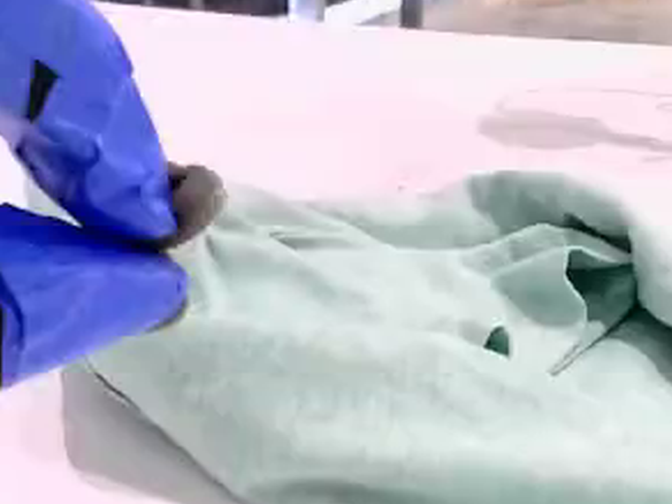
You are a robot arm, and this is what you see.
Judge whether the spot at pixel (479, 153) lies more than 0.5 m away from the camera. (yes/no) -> No
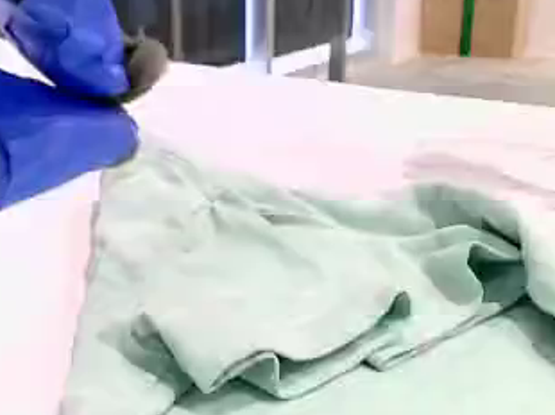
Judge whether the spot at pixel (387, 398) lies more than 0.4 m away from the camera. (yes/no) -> No
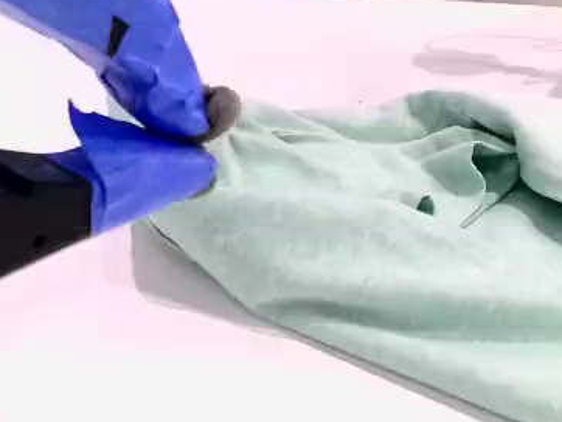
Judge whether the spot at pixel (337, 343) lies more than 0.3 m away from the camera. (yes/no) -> No
